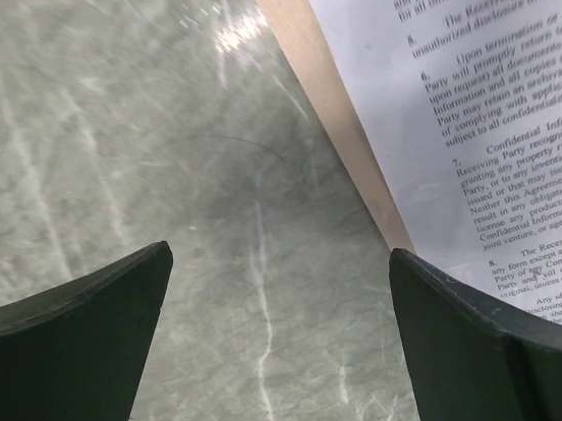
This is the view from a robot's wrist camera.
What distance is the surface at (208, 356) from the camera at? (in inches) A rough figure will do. 9 in
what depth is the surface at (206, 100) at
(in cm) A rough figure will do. 16 cm
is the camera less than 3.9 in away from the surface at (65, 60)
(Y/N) N
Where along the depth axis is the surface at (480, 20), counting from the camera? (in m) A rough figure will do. 0.13 m
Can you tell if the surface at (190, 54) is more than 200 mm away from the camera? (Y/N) N
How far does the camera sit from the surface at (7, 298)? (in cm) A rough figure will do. 23 cm
